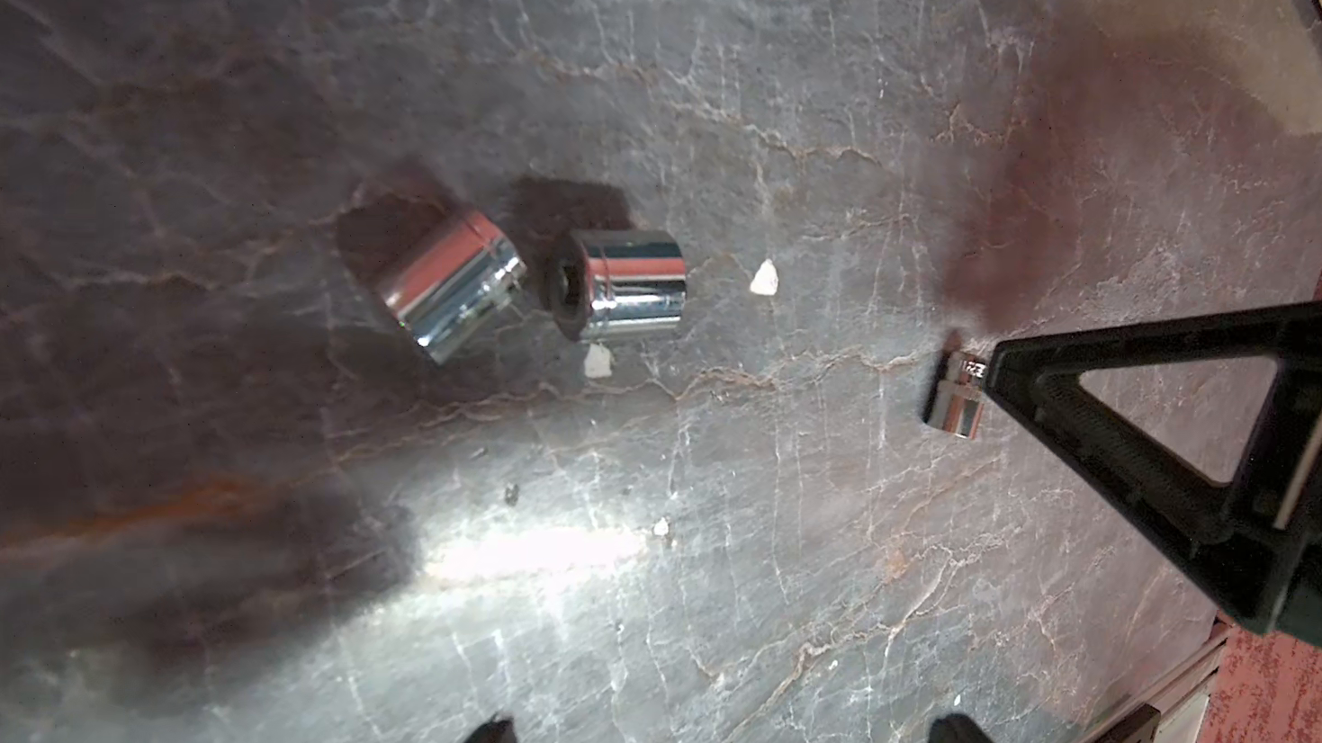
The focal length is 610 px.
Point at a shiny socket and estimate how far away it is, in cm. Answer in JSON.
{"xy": [618, 275], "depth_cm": 10.9}
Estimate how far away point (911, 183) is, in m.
0.178
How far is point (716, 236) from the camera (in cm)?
14.2
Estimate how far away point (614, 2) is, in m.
0.116
